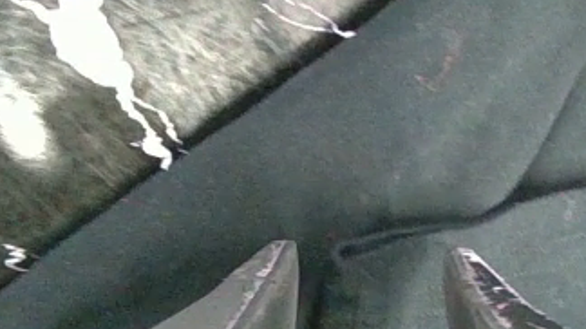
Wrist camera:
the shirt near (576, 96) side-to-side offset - right 5.6 centimetres
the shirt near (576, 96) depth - 19.6 centimetres
